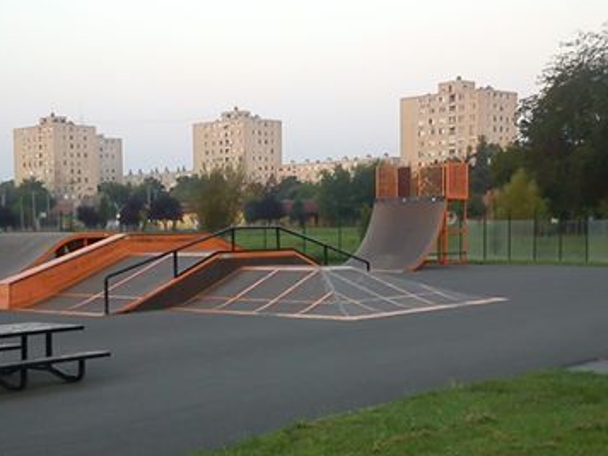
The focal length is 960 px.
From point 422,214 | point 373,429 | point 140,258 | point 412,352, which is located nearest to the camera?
point 373,429

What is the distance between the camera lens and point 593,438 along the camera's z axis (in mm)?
7240

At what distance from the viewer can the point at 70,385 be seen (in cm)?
1111

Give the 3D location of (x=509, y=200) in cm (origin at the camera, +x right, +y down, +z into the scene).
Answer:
(1102, -143, 5219)

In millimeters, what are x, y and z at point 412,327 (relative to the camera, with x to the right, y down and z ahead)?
(1964, 1799, 17442)

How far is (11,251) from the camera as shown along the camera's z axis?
27.0m

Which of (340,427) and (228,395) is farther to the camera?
(228,395)

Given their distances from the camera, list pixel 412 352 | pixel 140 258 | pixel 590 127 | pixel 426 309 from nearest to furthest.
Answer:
pixel 412 352
pixel 426 309
pixel 140 258
pixel 590 127

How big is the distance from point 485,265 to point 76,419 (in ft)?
111

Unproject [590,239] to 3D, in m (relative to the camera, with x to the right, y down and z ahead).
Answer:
(12.58, 0.55, 42.79)

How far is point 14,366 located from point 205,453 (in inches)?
174

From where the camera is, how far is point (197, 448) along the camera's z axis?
24.8ft

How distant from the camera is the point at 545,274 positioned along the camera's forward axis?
3463 cm

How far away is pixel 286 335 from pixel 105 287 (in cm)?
680

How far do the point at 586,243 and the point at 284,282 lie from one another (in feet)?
78.1

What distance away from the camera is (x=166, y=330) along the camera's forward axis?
1730 centimetres

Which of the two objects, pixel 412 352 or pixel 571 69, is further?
pixel 571 69

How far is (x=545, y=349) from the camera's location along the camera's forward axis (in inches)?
546

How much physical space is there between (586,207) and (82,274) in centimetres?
4028

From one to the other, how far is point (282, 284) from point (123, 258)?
614cm

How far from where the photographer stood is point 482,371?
38.5 ft

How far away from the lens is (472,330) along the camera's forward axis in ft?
54.6

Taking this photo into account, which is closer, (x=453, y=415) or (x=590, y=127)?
(x=453, y=415)
